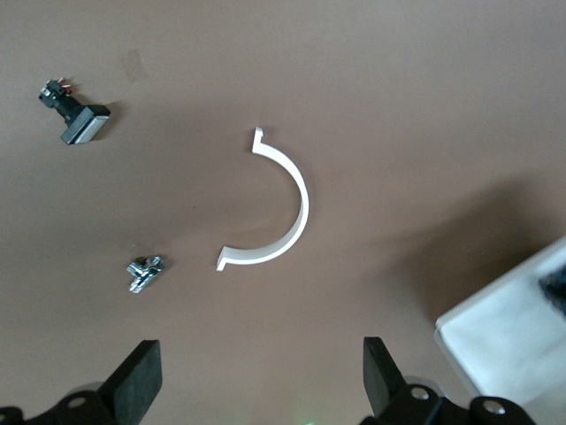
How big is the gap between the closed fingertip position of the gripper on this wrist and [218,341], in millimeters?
405

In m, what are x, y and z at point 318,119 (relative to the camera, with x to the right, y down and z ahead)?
(0.039, -0.115, 0.404)

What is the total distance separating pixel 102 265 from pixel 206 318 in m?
0.165

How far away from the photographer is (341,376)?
58.5 centimetres

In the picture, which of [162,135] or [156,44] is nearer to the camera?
[156,44]

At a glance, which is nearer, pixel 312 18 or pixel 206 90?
pixel 312 18

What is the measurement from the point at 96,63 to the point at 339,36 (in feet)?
0.861

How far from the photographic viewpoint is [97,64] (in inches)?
14.38

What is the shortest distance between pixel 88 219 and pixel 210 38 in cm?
27.0

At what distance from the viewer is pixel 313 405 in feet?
2.005

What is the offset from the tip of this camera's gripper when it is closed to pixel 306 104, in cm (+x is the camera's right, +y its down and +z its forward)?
(3.4, -19.2, 23.2)

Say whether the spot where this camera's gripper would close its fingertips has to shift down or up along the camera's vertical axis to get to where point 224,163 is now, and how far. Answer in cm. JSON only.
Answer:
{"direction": "up", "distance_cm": 12.7}

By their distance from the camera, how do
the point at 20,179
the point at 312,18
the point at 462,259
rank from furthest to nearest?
the point at 462,259 → the point at 20,179 → the point at 312,18

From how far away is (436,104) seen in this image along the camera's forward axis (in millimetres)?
406

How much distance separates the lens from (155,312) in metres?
0.506

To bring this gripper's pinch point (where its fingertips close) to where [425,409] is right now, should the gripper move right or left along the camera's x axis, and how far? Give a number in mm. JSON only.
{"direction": "right", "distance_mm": 50}

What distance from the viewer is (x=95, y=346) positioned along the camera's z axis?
0.525 metres

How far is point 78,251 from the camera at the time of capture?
0.456m

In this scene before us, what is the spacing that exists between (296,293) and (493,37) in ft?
1.315

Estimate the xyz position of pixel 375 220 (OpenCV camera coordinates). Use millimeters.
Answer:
(121, 5, 464)

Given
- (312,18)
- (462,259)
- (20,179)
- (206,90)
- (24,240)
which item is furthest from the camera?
(462,259)

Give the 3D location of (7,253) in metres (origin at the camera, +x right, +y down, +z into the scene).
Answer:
(-0.369, 0.049, 0.451)

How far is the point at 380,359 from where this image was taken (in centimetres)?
12.6

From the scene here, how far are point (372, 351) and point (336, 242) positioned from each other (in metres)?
0.343

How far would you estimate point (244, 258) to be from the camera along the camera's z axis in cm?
46.5

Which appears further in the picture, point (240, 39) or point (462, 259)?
point (462, 259)

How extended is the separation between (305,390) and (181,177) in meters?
0.424
